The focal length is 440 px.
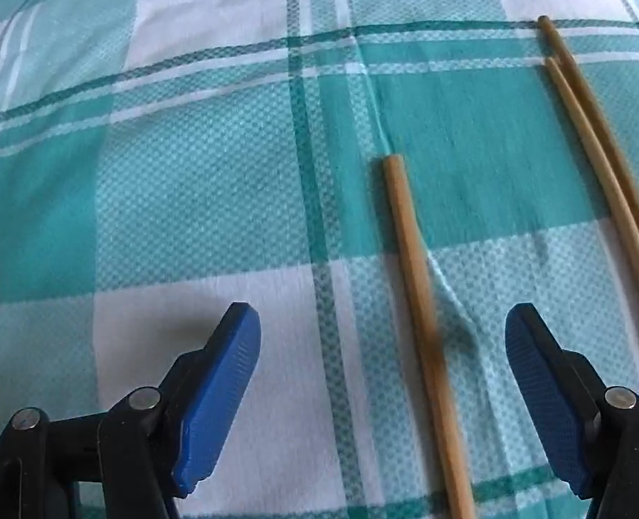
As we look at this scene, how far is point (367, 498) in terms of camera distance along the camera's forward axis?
0.376 feet

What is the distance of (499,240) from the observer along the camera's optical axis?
133 mm

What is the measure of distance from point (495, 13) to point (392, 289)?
0.13m

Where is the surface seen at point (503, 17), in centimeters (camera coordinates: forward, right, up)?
(16.1, 8.0, 10.7)

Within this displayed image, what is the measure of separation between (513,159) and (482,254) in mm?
38

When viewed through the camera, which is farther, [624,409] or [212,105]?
[212,105]

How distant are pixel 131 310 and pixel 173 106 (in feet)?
0.26

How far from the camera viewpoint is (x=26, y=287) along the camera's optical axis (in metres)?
0.14

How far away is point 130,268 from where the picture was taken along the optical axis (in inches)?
5.58

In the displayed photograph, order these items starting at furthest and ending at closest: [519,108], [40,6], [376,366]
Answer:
[40,6], [519,108], [376,366]

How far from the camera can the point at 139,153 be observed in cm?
15.4

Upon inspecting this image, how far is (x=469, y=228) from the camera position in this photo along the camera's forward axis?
13.5 centimetres

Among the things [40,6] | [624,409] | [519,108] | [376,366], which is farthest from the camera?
[40,6]

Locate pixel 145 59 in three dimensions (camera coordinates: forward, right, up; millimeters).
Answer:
(169, -80, 84)

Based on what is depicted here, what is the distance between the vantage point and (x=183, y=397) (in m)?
0.09

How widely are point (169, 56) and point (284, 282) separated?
11.3cm

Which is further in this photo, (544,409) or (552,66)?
(552,66)

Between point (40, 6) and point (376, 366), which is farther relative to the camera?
point (40, 6)

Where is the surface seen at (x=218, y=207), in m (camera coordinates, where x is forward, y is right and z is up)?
(0.145, -0.034, 0.017)

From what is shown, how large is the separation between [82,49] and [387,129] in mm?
156

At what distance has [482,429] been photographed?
0.383 feet

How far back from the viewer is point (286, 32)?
16.6 centimetres

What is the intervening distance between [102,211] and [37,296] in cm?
4.2
